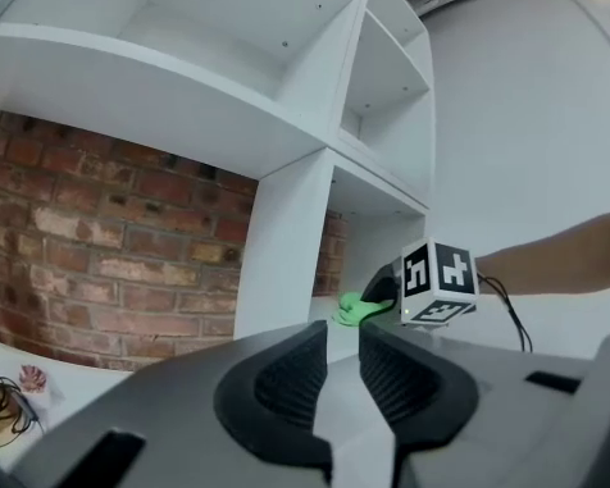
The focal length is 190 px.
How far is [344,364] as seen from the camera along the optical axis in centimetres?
48.8

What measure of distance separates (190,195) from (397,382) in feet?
1.512

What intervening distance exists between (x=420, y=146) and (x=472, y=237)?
1.328ft

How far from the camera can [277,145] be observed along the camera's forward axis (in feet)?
0.736

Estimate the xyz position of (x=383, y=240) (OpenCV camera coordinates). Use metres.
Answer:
(0.182, -0.007, 0.425)

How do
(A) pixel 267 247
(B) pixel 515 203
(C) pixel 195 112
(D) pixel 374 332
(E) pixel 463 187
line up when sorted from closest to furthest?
1. (D) pixel 374 332
2. (C) pixel 195 112
3. (A) pixel 267 247
4. (B) pixel 515 203
5. (E) pixel 463 187

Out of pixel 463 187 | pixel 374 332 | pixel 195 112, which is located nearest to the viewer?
pixel 374 332

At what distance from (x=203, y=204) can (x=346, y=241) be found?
36.8 cm

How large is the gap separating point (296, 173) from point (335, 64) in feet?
0.517

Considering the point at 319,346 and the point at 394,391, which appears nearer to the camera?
the point at 394,391

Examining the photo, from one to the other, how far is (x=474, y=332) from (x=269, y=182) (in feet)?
2.287

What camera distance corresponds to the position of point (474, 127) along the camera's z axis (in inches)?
19.51

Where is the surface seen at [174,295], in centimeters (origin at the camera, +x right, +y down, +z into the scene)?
(-28.6, 11.4, 39.7)

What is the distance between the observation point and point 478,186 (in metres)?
0.498

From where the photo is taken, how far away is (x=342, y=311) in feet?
1.103

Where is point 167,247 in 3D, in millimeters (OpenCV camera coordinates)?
(-291, 12, 381)

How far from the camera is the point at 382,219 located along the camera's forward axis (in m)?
0.432

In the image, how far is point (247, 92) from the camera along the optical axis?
145mm

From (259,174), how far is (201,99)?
21.3 centimetres

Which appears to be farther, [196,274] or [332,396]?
[332,396]

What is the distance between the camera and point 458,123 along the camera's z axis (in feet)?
1.806

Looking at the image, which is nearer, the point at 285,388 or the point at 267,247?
the point at 285,388

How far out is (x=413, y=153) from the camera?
0.377 metres
